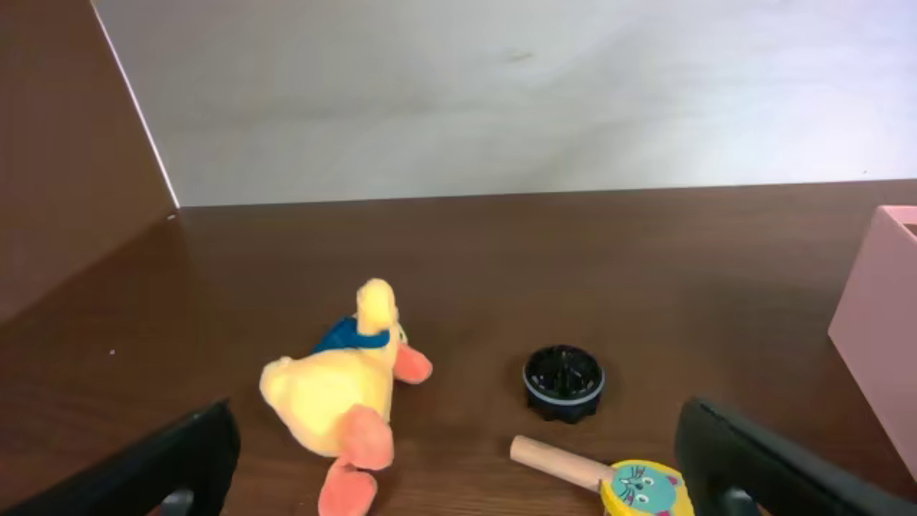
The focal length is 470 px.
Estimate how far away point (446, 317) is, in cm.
41.0
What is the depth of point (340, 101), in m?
0.60
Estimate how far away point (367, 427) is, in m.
0.25
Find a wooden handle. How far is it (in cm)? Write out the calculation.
Position in the image: (533, 453)
Edges: (512, 447), (608, 481)
Span in pixels = sqrt((608 - 512)^2 + (481 - 447)^2) = 102 px
Real span ≈ 5.6 cm
Depth = focal length * real span / span in pixels = 470 * 5.6 / 102 = 25.8 cm
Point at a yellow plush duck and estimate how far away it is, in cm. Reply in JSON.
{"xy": [325, 389], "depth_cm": 26.7}
